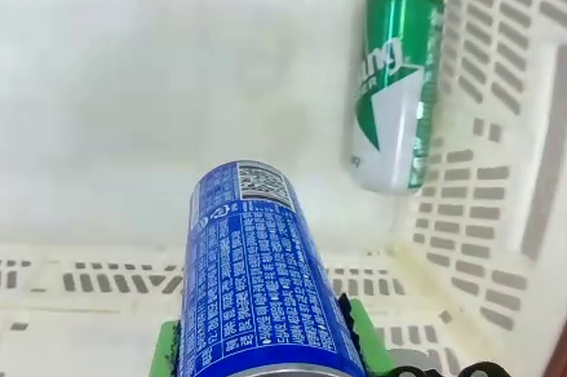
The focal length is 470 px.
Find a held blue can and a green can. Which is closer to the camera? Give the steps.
Held blue can: pixel (261, 315), depth ≈ 11.4 cm
Green can: pixel (394, 88), depth ≈ 26.7 cm
Comparison: 11.4 < 26.7
Closer to the camera: held blue can
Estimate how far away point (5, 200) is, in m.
0.318
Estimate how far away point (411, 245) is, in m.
0.330
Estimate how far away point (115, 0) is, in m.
0.278
